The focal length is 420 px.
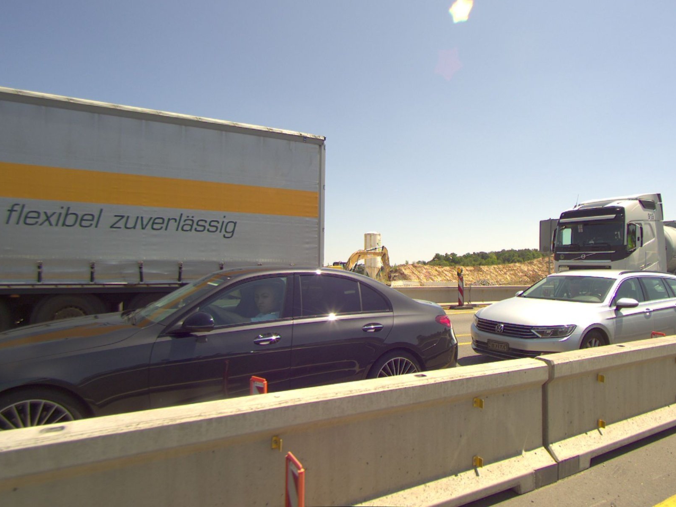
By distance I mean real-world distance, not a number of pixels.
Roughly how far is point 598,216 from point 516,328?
32.1 ft

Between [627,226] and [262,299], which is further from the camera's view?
[627,226]

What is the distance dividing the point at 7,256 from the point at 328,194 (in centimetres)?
540

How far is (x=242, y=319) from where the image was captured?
3812 millimetres

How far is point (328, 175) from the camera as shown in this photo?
28.4ft

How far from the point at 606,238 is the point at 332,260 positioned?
11706 millimetres

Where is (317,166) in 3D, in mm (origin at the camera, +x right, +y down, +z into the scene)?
(-415, -1708, 8591)

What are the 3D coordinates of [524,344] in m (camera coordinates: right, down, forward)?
(2.47, 1.15, 5.36)

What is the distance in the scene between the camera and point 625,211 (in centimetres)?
1251

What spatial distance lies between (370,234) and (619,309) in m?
57.1

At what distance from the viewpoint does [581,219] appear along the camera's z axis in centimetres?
1351

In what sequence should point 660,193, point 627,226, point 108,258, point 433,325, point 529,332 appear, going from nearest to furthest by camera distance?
point 433,325 < point 529,332 < point 108,258 < point 627,226 < point 660,193

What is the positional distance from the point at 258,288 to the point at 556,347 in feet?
12.8

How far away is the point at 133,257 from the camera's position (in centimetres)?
727

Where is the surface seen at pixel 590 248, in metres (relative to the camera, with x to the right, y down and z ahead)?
(8.30, -0.15, 13.23)

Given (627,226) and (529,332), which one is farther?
(627,226)

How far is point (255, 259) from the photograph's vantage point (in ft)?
26.6

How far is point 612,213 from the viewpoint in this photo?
12.8 m

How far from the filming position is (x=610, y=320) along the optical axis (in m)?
5.69

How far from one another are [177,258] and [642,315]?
7.18m

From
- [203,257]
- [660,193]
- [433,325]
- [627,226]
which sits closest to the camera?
[433,325]

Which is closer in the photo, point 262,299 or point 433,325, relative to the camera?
point 262,299

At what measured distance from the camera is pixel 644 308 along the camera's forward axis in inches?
242
